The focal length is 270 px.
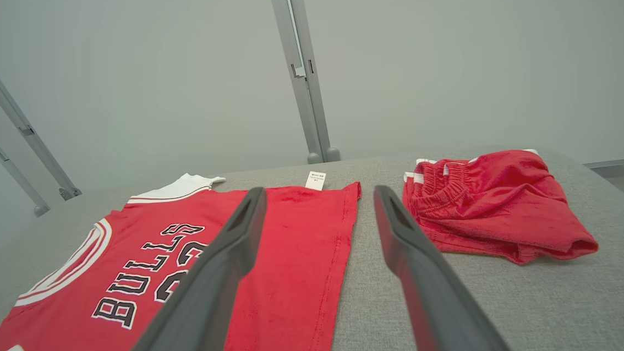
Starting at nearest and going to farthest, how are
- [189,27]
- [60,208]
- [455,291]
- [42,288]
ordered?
1. [455,291]
2. [42,288]
3. [60,208]
4. [189,27]

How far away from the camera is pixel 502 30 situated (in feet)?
2.00

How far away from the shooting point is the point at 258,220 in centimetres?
9.3

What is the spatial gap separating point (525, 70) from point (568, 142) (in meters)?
0.26

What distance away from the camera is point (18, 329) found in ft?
0.96

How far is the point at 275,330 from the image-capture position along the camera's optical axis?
227 millimetres

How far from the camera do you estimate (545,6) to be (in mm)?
574

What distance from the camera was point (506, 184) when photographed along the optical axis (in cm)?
30.2

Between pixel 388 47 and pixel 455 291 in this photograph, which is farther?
pixel 388 47

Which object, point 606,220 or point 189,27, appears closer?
point 606,220

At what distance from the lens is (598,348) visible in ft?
0.59

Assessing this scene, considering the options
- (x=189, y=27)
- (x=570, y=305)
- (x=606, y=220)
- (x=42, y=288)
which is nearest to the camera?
(x=570, y=305)

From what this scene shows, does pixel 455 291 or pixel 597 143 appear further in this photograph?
pixel 597 143

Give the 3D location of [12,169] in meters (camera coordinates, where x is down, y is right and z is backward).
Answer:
(-0.020, -0.979, -0.831)

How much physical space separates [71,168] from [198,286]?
1.24 metres

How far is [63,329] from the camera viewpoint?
278 millimetres

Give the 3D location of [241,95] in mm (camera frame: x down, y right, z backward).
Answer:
(-223, -195, -750)

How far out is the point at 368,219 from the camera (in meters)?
0.33

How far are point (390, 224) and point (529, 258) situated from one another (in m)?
0.24

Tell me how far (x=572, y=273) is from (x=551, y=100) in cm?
65.4

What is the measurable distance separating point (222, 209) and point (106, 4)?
0.68m

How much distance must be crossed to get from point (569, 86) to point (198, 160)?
105.6cm

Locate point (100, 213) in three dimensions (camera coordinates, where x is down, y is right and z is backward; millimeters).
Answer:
(72, -394, -493)
